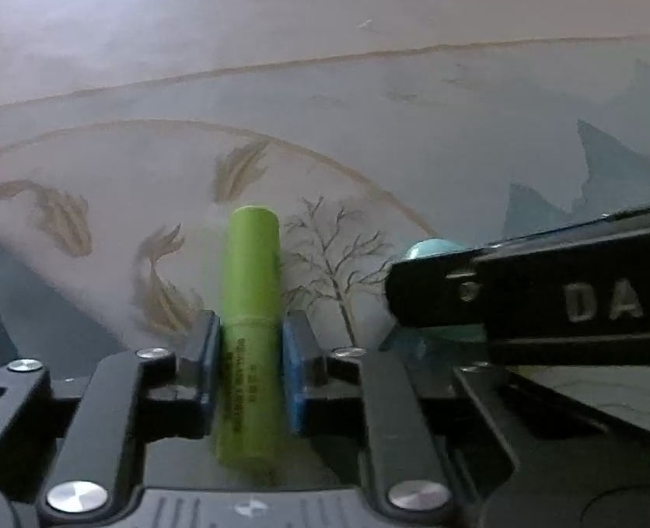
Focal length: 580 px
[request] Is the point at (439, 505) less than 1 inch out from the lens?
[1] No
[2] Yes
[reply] [1] No
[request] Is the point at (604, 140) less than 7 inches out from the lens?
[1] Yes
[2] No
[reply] [2] No
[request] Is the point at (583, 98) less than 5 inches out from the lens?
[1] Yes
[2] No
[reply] [2] No
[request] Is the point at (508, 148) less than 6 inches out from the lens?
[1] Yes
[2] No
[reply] [2] No
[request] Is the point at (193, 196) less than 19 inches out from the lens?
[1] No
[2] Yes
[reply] [2] Yes
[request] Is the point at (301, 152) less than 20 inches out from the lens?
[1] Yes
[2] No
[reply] [1] Yes
